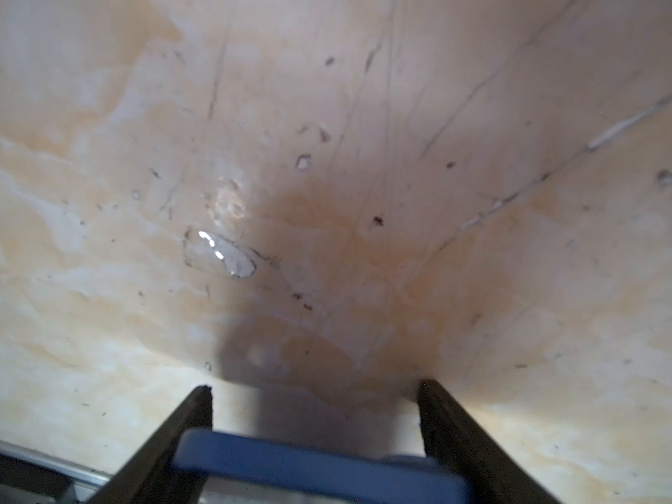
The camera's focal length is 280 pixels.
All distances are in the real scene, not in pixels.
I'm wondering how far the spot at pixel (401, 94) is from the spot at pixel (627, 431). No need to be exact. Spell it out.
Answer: Five inches
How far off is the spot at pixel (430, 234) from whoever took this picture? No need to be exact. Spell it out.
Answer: Three inches
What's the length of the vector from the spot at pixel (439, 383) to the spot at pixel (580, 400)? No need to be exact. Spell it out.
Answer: Two inches
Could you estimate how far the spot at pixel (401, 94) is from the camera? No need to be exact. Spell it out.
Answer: Two inches
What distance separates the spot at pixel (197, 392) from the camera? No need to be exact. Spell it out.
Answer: Three inches
